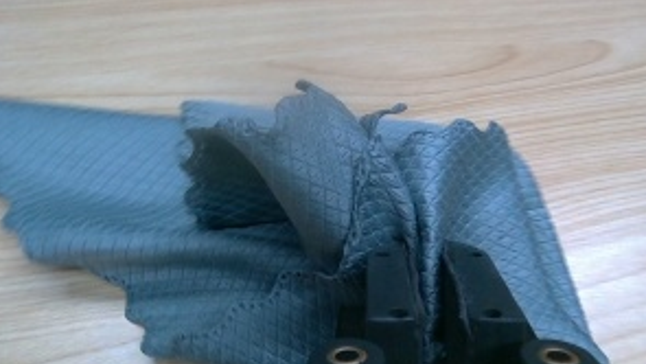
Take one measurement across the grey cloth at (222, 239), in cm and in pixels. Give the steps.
Physical size ≈ 14.4 cm
Edges: (25, 247), (550, 226)
Apparent size = sqrt((550 - 25)^2 + (247 - 226)^2) = 525 px
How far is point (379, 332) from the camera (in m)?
0.076
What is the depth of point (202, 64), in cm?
17.1
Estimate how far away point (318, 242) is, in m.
0.104
